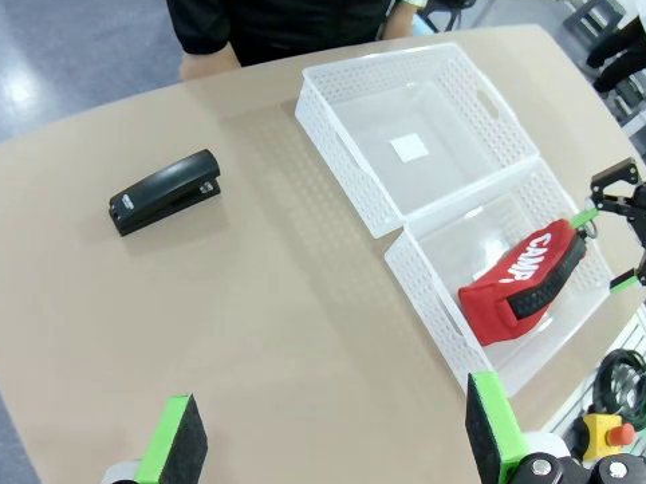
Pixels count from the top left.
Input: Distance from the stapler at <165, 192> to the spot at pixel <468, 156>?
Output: ~44.5 centimetres
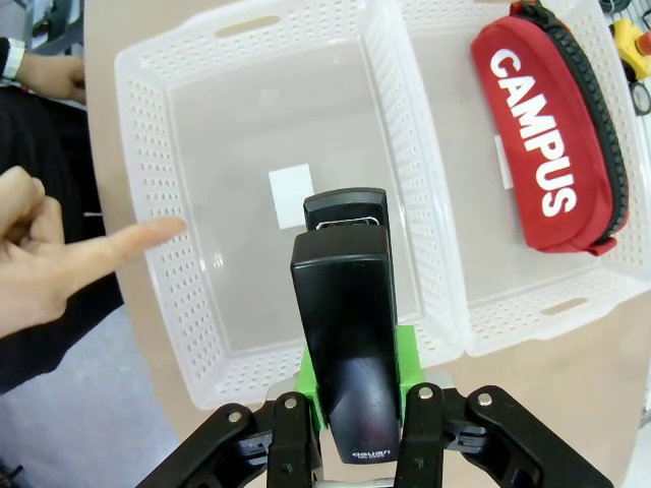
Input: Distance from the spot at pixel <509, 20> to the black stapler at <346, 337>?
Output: ~27.5 centimetres
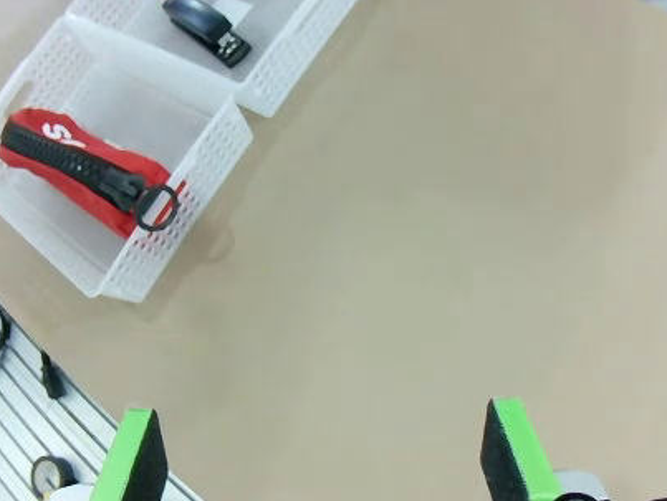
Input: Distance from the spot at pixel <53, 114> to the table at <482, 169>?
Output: ~43.6 centimetres
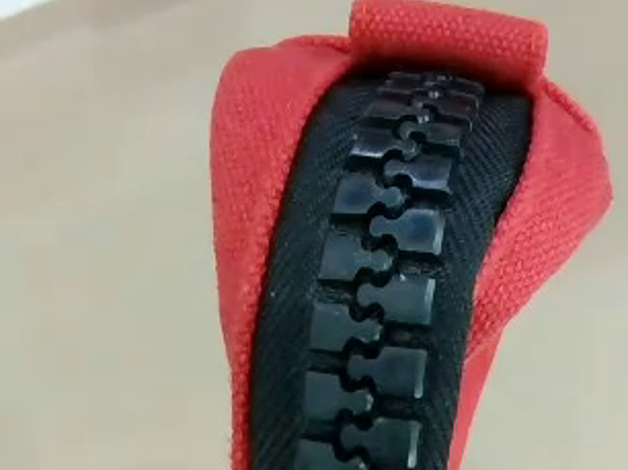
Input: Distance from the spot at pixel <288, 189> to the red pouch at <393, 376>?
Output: ~2.3 centimetres
